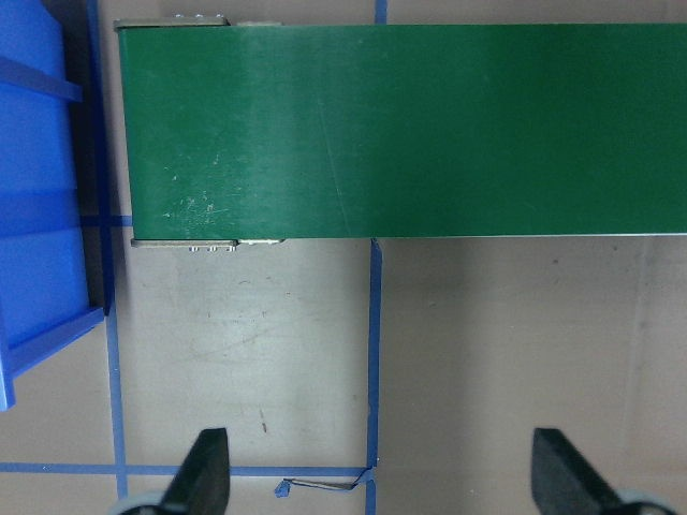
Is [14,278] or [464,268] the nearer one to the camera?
[14,278]

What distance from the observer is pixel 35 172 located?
0.367 meters

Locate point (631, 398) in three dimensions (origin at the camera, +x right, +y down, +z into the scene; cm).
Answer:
(26.7, 13.0, 46.4)

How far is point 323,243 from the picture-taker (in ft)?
1.445

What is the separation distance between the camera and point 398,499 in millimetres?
481

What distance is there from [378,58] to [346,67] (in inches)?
0.92

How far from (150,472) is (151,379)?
95mm

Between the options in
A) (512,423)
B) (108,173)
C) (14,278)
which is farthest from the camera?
(512,423)

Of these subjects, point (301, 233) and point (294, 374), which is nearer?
point (301, 233)

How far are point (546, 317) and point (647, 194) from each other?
13.8 centimetres

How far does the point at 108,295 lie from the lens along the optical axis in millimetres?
448

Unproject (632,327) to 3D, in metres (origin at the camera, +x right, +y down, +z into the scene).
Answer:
(0.261, 0.062, 0.453)

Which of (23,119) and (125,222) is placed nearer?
(23,119)

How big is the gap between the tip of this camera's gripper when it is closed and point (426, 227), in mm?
227

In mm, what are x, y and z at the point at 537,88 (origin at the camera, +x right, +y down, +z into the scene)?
(136, -122, 355)

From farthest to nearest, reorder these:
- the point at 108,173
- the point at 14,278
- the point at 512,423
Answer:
the point at 512,423, the point at 108,173, the point at 14,278

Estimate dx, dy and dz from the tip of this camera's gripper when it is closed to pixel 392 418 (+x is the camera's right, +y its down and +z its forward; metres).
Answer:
(0.031, 0.092, 0.307)

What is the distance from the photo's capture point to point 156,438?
1.544 ft

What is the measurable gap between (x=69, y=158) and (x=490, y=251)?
14.53 inches

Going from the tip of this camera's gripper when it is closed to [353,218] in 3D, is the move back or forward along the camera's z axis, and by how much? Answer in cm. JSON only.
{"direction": "forward", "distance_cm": 20.6}

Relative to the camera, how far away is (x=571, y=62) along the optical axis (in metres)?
0.352

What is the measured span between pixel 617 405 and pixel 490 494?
0.147 metres

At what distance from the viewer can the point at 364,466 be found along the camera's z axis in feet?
1.559

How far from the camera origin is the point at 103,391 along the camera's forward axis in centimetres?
46.3

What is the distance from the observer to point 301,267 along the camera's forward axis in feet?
1.457

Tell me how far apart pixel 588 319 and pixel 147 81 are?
0.416m

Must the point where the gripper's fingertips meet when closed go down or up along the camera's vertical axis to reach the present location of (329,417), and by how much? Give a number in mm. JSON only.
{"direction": "down", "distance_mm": 91}
